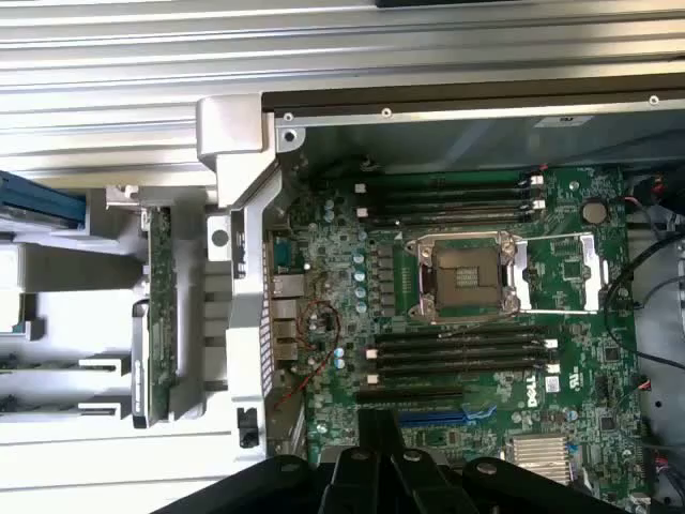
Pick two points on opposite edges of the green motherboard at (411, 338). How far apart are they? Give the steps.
Real size ≈ 27.9 cm
Endpoints: (281, 340), (608, 337)
Apparent size = √((608 - 281)² + (340 - 337)²) = 327 px
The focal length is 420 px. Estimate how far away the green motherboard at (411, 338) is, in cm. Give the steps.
Distance from the camera = focal length × real size / apparent size = 420 × 27.9 / 327 = 35.8 cm
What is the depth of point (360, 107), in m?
0.216
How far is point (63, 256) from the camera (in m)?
0.271
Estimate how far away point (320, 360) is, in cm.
35.9
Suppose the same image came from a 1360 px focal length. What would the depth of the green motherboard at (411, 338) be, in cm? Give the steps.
Distance from the camera = focal length × real size / apparent size = 1360 × 27.9 / 327 = 116.0 cm
